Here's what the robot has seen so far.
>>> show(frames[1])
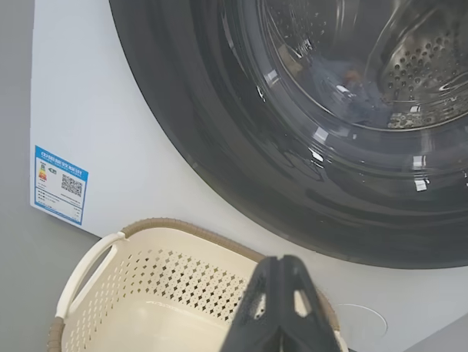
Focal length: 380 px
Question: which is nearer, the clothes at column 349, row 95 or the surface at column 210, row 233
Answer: the clothes at column 349, row 95

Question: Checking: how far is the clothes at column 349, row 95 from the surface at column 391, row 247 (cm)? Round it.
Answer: 15 cm

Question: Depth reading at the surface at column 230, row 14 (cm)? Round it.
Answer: 32 cm

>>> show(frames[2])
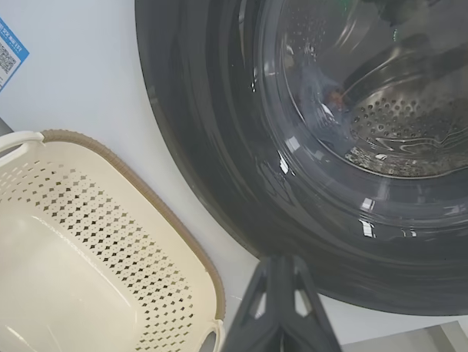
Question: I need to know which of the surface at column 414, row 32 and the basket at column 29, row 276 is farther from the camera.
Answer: the basket at column 29, row 276

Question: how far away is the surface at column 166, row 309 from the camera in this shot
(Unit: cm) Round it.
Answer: 52 cm

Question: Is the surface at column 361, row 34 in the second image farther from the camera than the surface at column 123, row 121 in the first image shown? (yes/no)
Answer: no

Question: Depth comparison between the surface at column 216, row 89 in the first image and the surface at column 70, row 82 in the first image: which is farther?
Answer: the surface at column 70, row 82 in the first image

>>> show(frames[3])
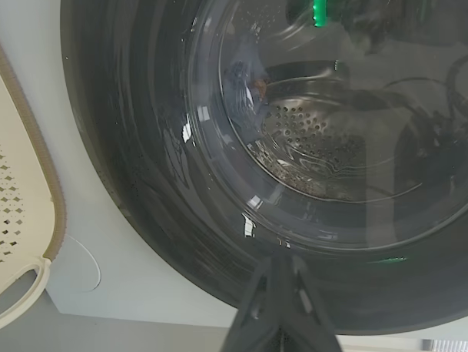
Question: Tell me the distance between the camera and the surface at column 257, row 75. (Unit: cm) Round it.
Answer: 35 cm

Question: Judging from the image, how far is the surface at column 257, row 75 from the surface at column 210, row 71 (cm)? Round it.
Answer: 4 cm

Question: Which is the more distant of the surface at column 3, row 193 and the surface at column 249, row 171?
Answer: the surface at column 3, row 193

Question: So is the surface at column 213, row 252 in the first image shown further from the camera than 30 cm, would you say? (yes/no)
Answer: yes

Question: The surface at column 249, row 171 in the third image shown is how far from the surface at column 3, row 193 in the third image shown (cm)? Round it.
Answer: 28 cm

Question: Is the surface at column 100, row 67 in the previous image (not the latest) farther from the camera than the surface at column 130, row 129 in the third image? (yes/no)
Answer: yes

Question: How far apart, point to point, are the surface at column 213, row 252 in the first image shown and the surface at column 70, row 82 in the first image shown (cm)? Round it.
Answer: 24 cm

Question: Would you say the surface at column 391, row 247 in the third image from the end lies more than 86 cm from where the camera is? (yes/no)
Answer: no

